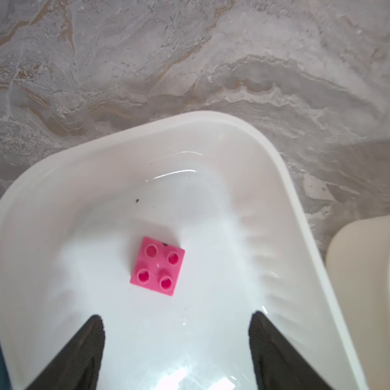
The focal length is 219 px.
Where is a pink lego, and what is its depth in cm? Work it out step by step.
Location: (157, 267)
Edge pixels: (136, 259), (179, 273)
Apparent size = √((179 − 136)² + (273 − 259)²) = 45 px
Physical size ≈ 3.1 cm
Distance = focal length × physical size ÷ apparent size = 219 × 3.1 ÷ 45 = 15.1 cm
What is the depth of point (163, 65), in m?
0.193
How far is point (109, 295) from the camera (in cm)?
16.3
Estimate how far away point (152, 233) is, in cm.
17.4
